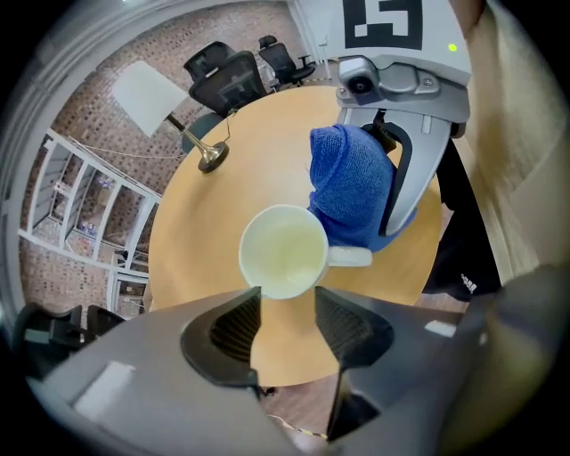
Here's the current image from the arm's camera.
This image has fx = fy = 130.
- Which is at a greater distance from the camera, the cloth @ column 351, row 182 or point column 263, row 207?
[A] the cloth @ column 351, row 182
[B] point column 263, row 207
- B
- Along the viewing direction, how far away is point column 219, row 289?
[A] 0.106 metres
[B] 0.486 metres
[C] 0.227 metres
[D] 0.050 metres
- C
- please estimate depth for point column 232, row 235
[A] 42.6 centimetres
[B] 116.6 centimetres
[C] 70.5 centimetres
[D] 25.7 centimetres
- D
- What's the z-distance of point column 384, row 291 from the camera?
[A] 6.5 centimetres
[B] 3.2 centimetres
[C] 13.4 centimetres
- C
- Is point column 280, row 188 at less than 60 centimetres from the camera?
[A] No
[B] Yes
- B
